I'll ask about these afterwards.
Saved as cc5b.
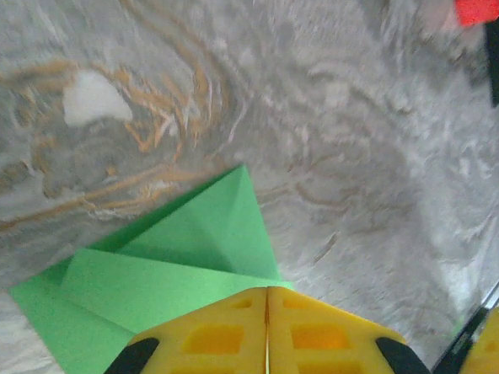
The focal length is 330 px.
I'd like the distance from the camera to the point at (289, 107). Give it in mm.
168
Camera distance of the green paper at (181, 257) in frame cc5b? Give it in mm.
138
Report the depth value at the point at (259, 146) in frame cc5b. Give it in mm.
158
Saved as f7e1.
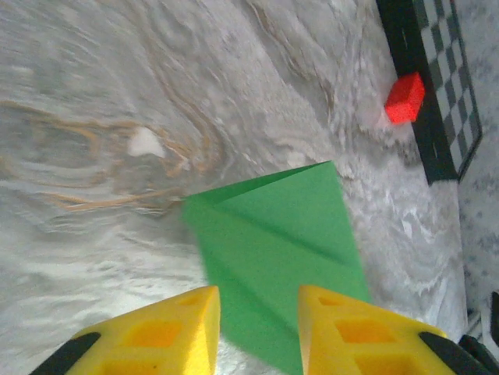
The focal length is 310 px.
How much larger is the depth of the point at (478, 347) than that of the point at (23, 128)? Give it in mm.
77
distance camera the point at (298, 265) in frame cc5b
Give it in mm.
186
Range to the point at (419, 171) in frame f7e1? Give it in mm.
447
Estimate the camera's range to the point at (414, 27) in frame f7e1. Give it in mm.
381
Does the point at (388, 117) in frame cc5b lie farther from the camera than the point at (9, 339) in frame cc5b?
Yes
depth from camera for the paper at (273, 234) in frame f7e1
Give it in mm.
157
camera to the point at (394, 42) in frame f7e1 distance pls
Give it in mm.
401
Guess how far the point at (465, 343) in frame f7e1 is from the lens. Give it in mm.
224
